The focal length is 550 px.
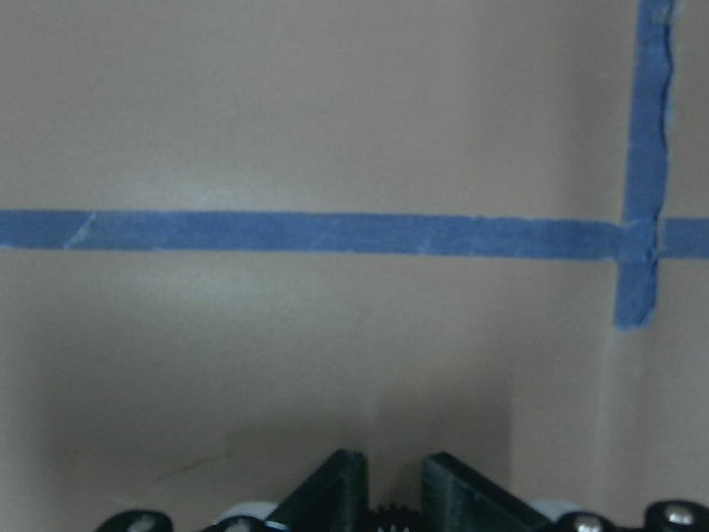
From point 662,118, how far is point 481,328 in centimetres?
6.6

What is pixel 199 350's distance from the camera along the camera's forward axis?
0.144 m

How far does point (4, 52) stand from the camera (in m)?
0.138

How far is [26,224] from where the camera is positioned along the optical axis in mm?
142

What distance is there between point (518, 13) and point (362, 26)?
0.037 m

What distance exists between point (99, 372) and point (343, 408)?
0.215 ft

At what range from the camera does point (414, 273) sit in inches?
5.51

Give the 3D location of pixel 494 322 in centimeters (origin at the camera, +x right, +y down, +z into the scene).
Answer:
(3.5, 1.4, 14.1)

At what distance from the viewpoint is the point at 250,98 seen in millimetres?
137

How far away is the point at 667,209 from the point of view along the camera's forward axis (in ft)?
0.446

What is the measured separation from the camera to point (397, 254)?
0.140m

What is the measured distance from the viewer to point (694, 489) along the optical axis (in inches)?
5.65

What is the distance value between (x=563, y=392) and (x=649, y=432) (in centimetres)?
2.4

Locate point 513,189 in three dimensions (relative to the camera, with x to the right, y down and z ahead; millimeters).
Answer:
(39, -19, 137)

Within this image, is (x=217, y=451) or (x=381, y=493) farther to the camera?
(x=217, y=451)

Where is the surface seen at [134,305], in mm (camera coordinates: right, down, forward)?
(-57, 10, 144)

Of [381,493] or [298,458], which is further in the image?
[298,458]

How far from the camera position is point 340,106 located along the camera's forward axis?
0.448 feet

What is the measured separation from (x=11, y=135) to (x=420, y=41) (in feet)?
0.346

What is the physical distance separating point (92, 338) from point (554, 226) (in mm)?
122
